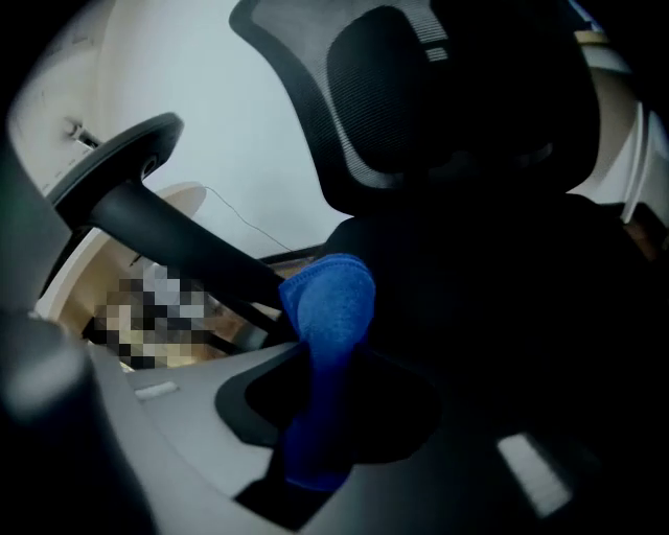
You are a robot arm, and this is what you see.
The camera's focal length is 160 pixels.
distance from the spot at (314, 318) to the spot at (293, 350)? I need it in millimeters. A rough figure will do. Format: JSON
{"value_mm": 24}
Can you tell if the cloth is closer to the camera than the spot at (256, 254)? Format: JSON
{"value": true}
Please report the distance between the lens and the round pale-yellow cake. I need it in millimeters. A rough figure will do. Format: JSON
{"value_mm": null}
